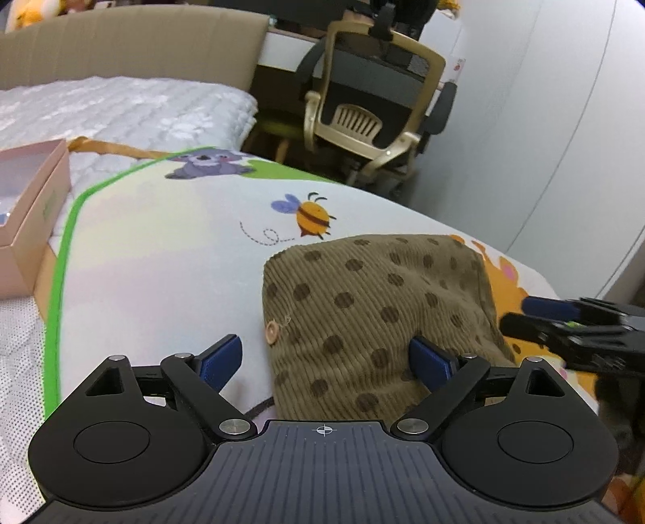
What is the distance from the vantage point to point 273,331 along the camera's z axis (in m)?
0.152

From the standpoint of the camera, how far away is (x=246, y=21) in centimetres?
85.3

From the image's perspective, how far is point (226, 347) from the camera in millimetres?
123

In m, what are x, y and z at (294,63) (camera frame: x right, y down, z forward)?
(-0.123, -0.848, 1.051)

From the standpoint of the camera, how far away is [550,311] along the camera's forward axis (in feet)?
0.725

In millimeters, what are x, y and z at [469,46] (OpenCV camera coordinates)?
(734, -1109, 1085)

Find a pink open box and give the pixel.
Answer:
[28, 209]

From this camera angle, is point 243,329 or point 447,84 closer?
point 243,329

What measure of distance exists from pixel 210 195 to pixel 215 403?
0.868ft

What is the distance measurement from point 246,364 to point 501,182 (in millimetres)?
1147

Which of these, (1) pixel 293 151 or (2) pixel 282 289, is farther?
(1) pixel 293 151

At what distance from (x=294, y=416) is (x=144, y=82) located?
45.70 inches

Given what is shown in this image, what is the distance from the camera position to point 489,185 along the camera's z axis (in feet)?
3.407

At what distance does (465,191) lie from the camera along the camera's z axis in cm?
117.7

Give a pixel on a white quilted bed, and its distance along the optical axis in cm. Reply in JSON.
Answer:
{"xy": [121, 109], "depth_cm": 52.9}

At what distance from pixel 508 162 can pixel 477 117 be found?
0.987 feet

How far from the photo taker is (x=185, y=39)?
835 millimetres

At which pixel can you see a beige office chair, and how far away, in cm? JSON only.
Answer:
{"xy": [375, 100], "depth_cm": 111.0}

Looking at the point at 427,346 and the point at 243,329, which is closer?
the point at 427,346

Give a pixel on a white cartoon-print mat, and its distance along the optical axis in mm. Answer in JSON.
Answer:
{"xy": [161, 250], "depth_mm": 221}

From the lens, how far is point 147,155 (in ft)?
1.217
